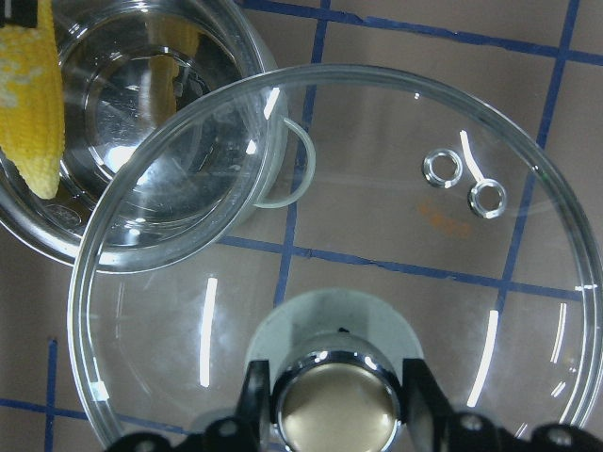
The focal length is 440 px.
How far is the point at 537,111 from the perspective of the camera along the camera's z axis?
1.418 feet

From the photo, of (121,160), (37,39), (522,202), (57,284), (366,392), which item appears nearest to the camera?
(366,392)

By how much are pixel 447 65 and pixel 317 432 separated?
1.274ft

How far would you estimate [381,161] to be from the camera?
444 millimetres

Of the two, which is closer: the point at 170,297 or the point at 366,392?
the point at 366,392

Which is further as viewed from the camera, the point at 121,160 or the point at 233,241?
the point at 233,241

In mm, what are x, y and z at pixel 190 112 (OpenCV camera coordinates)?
(-53, -51, 199)

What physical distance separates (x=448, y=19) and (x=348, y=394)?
398 mm

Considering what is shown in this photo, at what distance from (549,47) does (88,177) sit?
18.18 inches

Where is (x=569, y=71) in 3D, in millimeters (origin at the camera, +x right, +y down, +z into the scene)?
(257, -149, 425)

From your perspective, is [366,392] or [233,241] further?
[233,241]

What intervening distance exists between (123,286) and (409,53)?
14.43 inches

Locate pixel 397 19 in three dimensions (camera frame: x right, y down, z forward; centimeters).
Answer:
(8.7, -19.7, 42.1)

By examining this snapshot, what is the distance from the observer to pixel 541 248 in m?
0.455

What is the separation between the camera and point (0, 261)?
0.476 metres

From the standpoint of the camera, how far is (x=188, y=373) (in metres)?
0.458

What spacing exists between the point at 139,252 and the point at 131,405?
21.5 cm

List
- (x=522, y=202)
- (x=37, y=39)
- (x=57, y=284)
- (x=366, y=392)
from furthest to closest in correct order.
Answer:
1. (x=57, y=284)
2. (x=522, y=202)
3. (x=37, y=39)
4. (x=366, y=392)

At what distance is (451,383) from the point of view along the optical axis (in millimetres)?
465

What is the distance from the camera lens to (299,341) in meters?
0.159

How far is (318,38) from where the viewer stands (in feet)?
1.397

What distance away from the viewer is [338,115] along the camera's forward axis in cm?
43.6

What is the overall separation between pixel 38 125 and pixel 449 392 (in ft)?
1.465
